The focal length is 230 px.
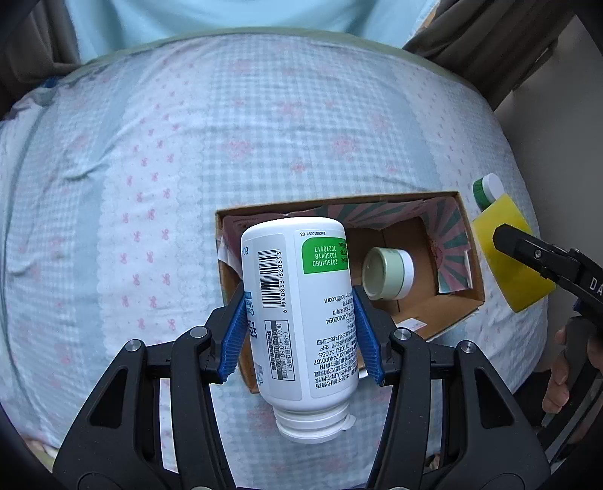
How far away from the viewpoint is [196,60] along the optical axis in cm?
37.5

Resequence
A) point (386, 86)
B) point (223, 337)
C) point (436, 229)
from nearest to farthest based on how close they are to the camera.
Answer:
point (223, 337) → point (436, 229) → point (386, 86)

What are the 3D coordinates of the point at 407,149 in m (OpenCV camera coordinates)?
(0.218, -0.178, 0.426)

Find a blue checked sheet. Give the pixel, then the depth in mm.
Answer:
[189, 151], 336 mm

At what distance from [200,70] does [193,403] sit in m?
0.550

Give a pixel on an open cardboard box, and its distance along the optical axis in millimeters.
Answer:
(467, 241), 275 millimeters

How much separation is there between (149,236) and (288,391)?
1.024 ft

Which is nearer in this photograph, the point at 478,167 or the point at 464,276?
the point at 464,276

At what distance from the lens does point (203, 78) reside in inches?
14.52

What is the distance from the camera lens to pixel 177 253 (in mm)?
293

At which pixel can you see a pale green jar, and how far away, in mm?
(388, 273), 274 mm

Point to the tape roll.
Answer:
(519, 280)

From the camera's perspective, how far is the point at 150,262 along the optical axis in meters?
0.282

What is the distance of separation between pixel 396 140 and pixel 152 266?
49.5 cm

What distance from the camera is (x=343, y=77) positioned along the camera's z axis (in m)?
0.430

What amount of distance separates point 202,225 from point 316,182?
187 millimetres

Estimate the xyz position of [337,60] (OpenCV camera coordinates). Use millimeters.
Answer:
(85, -424, 443)

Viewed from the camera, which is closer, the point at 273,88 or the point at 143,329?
the point at 143,329

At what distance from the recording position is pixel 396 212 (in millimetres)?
305

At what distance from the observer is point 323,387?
0.084 meters

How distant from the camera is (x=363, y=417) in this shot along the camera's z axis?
0.282 m

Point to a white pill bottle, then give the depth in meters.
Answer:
(298, 320), 0.089 meters
